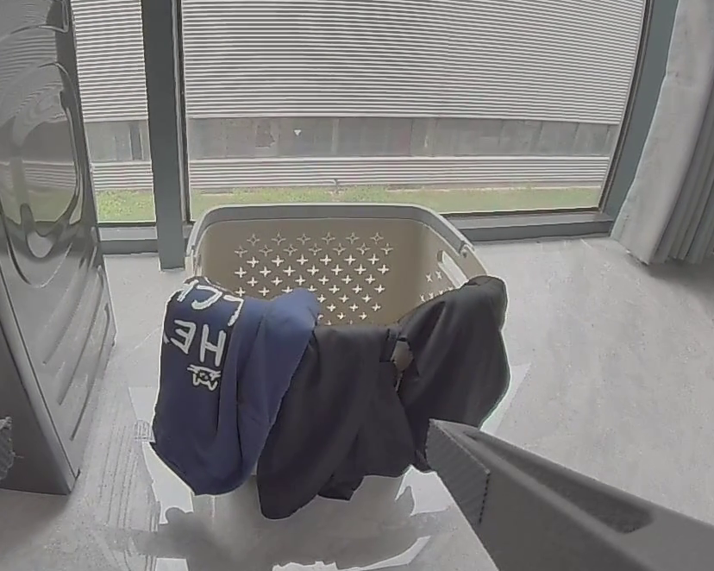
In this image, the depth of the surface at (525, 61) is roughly 1.221 m.
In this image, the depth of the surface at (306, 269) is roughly 0.754 m.
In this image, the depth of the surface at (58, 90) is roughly 0.466 m.
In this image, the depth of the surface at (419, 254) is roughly 0.757 m.
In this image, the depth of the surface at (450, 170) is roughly 1.351 m.
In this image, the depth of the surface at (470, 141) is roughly 1.317 m.
